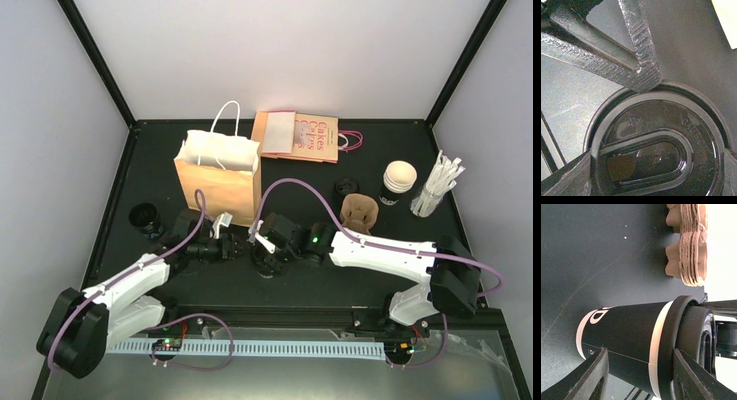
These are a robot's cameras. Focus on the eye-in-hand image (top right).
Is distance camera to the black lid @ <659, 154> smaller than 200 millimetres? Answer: yep
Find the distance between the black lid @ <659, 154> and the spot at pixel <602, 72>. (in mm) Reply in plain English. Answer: The distance of the black lid @ <659, 154> from the spot at pixel <602, 72> is about 51 millimetres.
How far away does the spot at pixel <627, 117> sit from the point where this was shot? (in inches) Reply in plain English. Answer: The camera is separated from the spot at pixel <627, 117> by 3.5 inches.
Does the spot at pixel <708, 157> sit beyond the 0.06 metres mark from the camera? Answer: yep
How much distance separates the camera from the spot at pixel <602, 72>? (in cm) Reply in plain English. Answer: From the lens, the spot at pixel <602, 72> is about 8.6 centimetres away.
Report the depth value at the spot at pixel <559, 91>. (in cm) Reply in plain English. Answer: Measured from the camera, the spot at pixel <559, 91> is 22.2 centimetres away.
